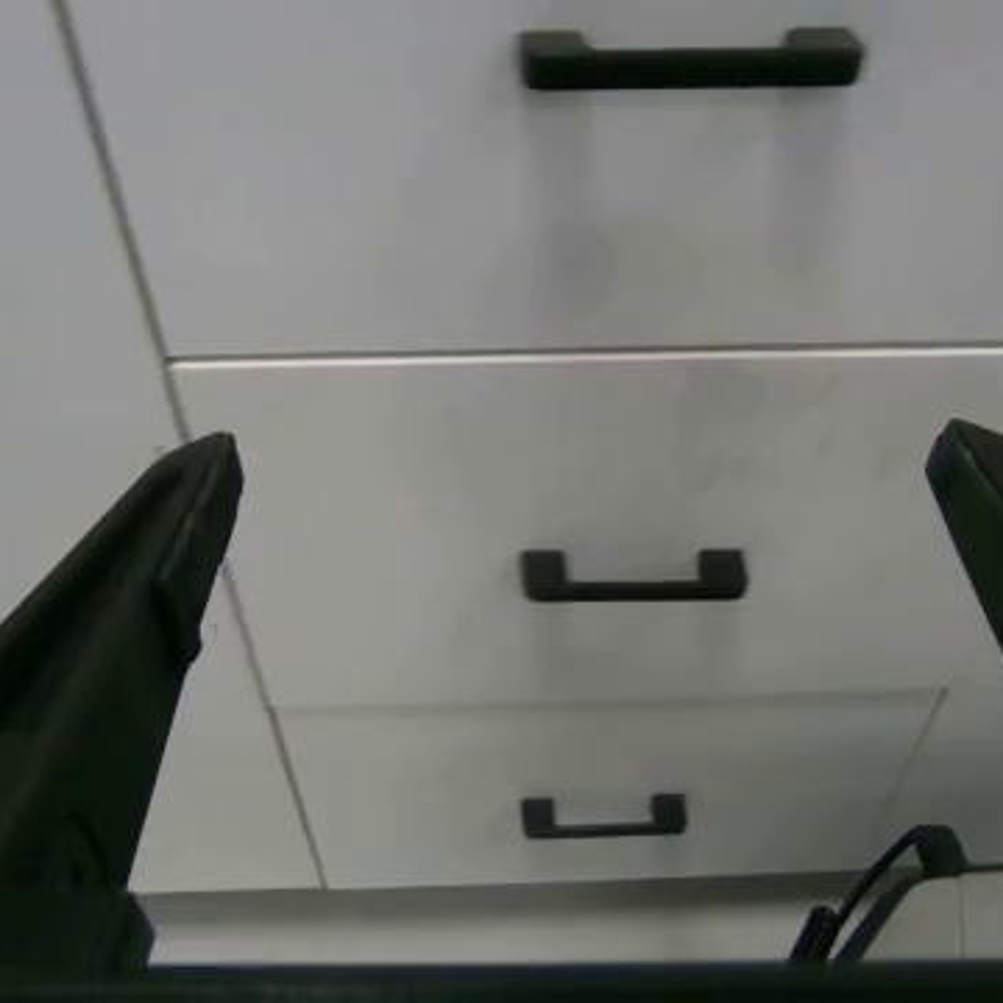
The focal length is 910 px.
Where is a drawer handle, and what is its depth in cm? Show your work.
Position in the image: (817, 59)
Opposite edges: (519, 61), (862, 58)
Size in the image = √((862 − 519)² + (61 − 58)²) = 343 px
True size ≈ 9.9 cm
Distance = focal length × true size / size in the image = 910 × 9.9 / 343 = 26.3 cm
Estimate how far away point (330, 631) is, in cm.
44.0
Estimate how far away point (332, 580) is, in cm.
41.6
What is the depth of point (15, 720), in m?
0.081
